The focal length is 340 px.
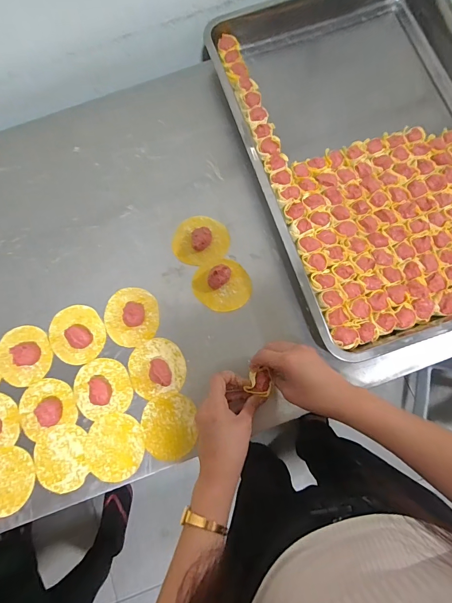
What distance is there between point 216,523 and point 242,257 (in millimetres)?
347

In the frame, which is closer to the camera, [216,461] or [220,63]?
[216,461]

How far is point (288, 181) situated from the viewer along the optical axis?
512 mm

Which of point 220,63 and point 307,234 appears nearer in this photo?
point 307,234

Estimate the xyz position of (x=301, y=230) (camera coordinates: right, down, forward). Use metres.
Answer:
(0.109, -0.102, 0.494)

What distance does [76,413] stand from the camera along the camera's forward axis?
0.482 metres

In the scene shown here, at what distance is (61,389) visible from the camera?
0.490 meters

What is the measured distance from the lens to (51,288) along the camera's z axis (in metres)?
0.536

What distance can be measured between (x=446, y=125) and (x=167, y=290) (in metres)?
0.530

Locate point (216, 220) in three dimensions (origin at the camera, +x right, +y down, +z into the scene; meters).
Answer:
(-0.016, -0.128, 0.543)

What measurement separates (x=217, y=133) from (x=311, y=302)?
340mm

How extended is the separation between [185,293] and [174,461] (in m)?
0.235

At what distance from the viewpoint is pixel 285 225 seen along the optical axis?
0.478 meters

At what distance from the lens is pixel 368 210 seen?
500 millimetres

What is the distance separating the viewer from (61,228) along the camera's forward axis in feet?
1.825

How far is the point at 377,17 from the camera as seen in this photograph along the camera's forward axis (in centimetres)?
63.7

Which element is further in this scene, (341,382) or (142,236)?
(142,236)

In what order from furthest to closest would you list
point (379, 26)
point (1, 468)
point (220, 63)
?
point (379, 26) > point (220, 63) > point (1, 468)

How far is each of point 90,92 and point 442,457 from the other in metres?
0.751

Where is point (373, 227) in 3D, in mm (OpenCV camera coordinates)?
(213, -107, 494)

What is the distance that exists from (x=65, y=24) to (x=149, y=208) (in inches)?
13.20

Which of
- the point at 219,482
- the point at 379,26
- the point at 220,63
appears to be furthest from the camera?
the point at 379,26

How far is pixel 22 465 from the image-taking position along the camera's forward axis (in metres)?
0.467
